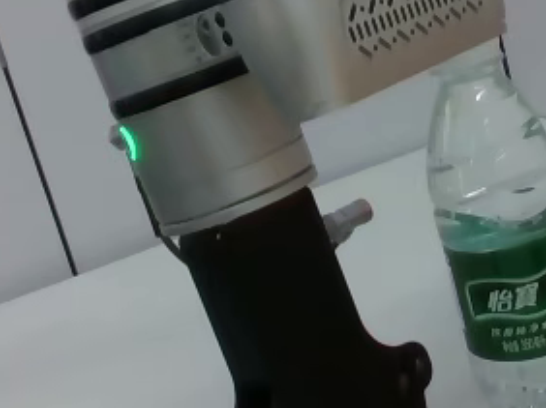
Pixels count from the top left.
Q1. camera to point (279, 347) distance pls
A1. ~38.5 cm

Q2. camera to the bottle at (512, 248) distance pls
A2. ~49.3 cm

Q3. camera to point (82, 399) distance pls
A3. ~69.5 cm

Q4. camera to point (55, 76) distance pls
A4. ~91.5 cm

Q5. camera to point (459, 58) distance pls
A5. ~48.6 cm

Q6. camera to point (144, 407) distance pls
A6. ~66.3 cm

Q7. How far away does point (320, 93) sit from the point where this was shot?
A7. ~35.6 cm

